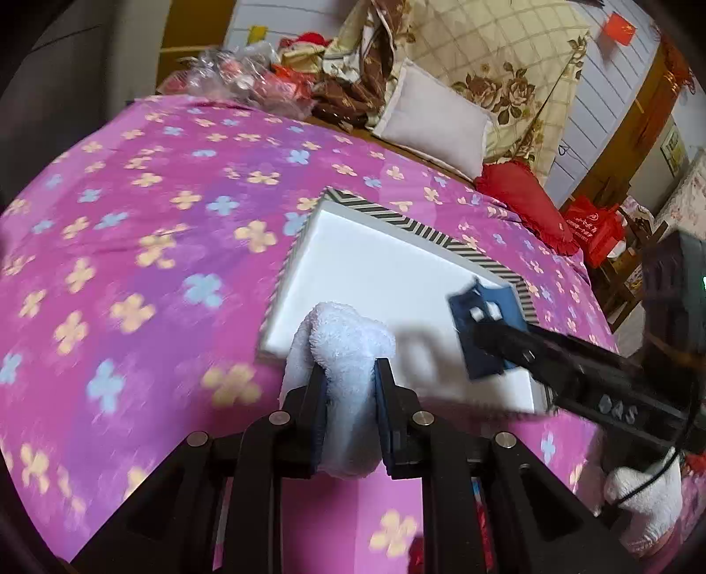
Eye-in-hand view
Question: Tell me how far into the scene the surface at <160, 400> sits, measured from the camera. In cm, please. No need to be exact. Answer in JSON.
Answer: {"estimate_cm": 15}

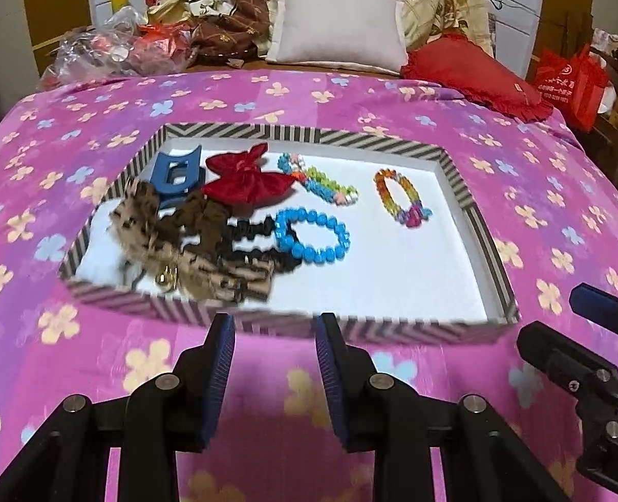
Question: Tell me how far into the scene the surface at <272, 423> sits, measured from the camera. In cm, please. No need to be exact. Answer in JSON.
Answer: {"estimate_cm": 16}

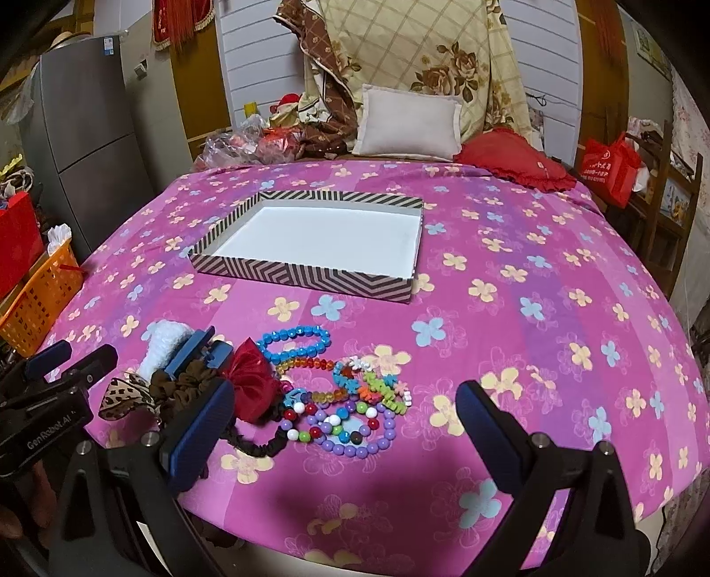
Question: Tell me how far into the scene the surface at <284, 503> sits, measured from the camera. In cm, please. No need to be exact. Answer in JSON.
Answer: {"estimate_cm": 16}

